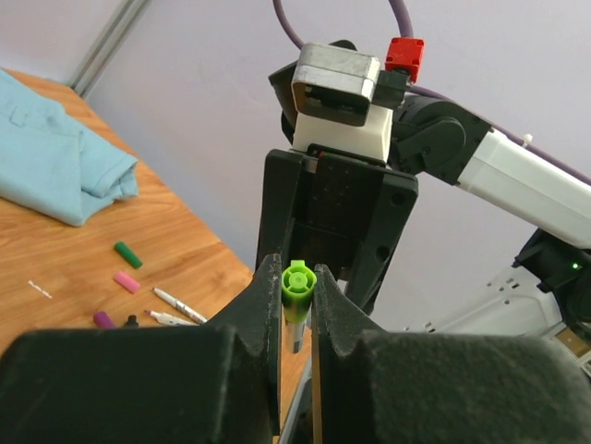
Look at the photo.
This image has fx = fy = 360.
The pink cap @ [126, 282] is at a depth of 431mm.
The range from the camera to pixel [83, 37] is 707mm.
Looking through the camera, the lime-green cap @ [298, 282] is about 118mm away.
Judging by eye, pixel [204, 192] is 768mm from the camera.
For pixel [44, 388] versus pixel [550, 249], closer to the camera is pixel [44, 388].
